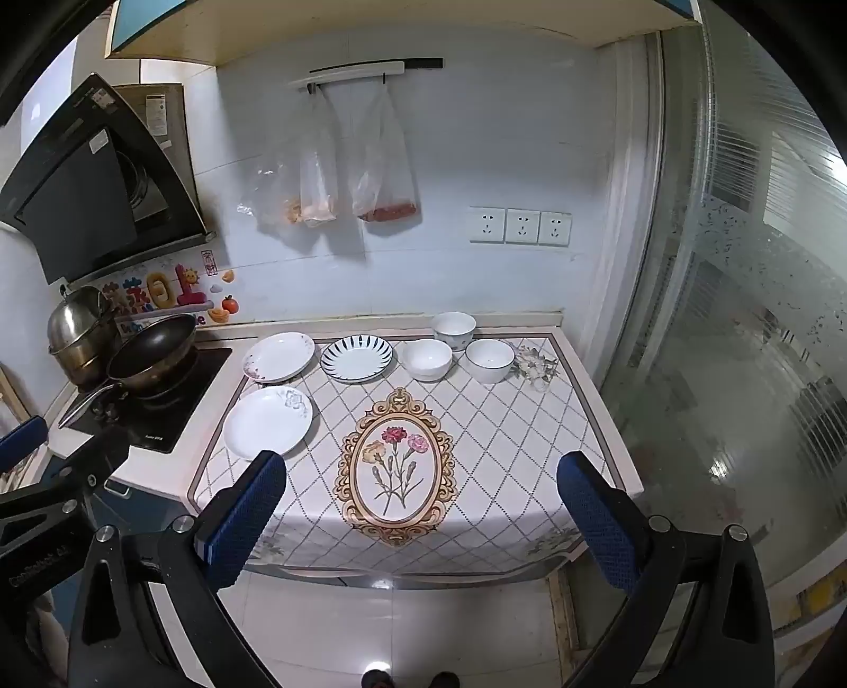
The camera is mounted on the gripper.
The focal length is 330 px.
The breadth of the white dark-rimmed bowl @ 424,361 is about 0.118 metres.
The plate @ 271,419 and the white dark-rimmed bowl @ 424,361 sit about 0.371 metres from each other.
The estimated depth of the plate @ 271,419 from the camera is 0.636 metres.
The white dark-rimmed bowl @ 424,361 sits 0.771 metres from the camera.
